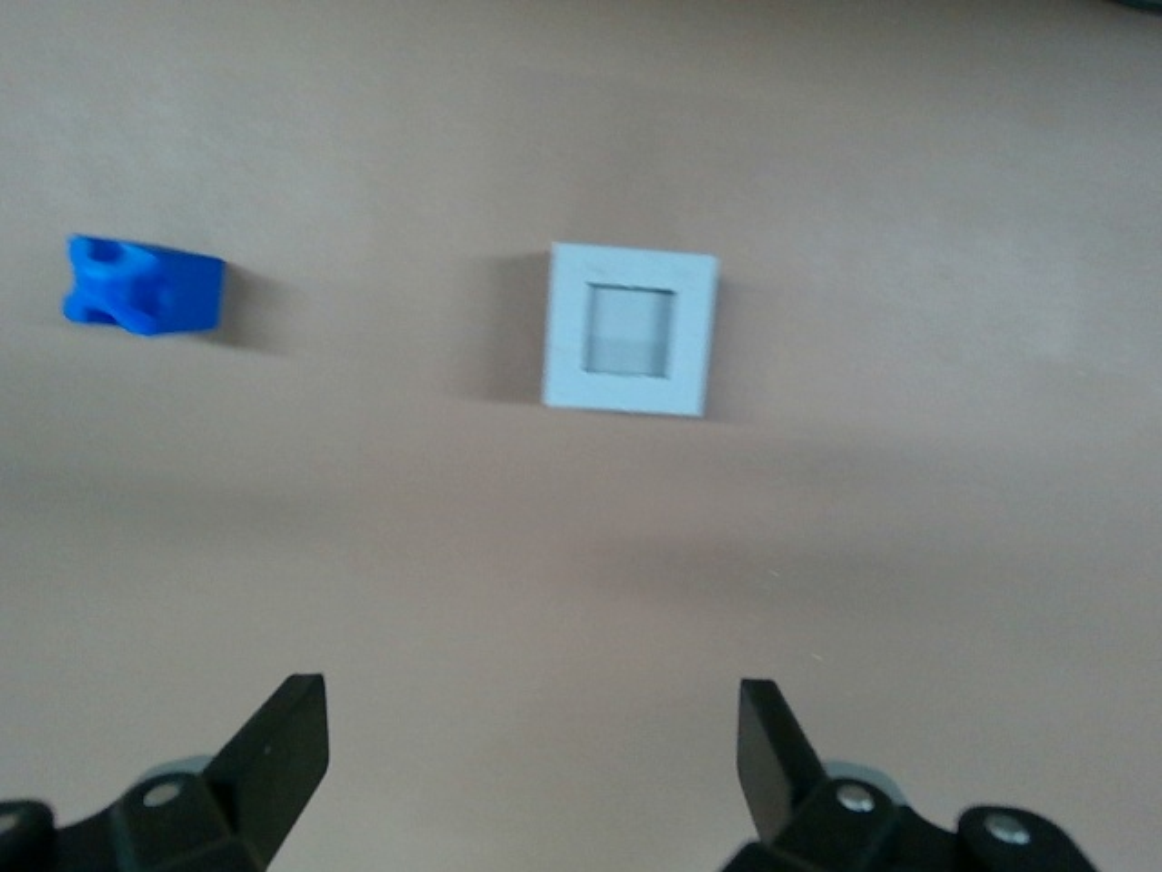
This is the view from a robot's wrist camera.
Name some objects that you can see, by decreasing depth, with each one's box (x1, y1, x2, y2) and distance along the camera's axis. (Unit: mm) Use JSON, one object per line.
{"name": "blue plastic block", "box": [543, 243, 717, 416], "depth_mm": 407}
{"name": "blue plastic block", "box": [64, 236, 225, 336], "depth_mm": 370}

